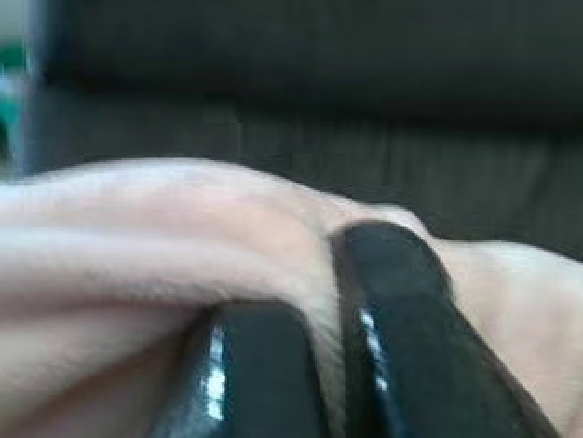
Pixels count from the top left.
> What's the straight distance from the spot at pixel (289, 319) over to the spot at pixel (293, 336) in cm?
about 0.3 centimeters
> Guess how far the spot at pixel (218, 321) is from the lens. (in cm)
about 7.2 centimeters
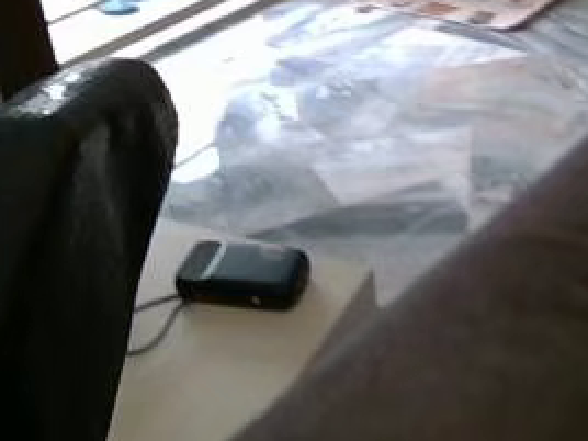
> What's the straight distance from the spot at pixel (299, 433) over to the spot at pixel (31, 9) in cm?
about 64.6 centimeters
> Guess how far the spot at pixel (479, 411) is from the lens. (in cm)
about 41.2 centimeters
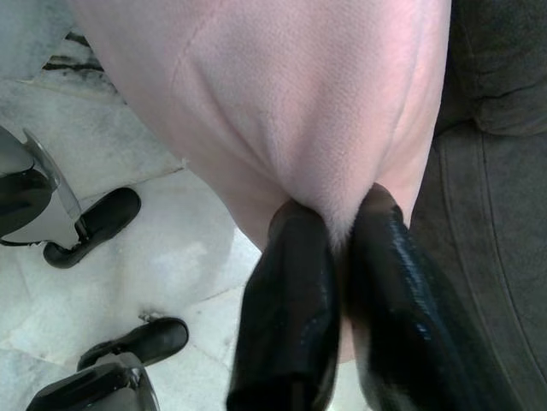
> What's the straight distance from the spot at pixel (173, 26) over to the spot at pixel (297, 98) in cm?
about 3.3 centimeters
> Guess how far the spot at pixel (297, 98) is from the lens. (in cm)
about 6.8 centimeters
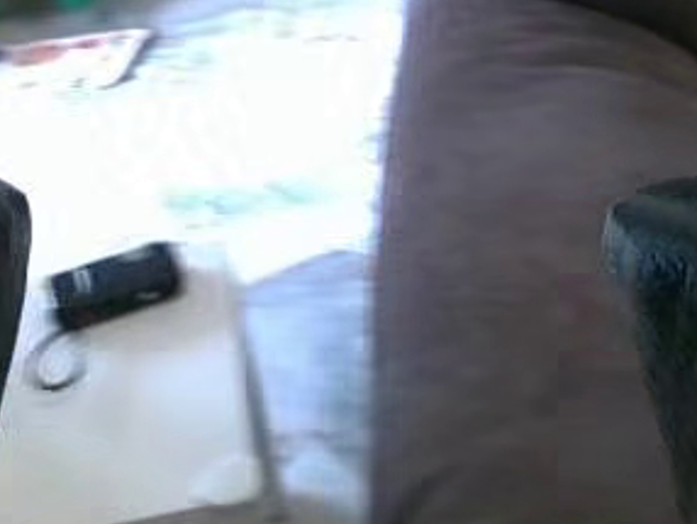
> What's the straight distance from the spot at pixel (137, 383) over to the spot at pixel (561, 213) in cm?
about 41.5 centimeters
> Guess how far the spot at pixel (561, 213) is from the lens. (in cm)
about 49.2 centimeters
